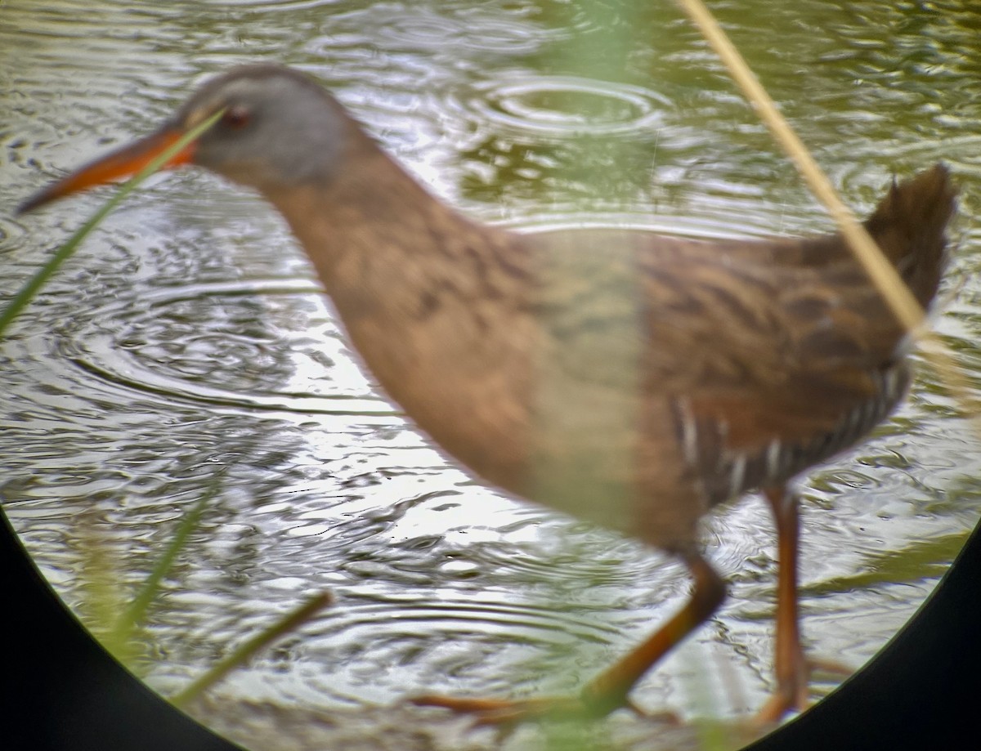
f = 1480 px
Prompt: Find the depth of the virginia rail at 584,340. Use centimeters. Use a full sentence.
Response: The z-distance from the camera to the virginia rail at 584,340 is 30.6 cm.

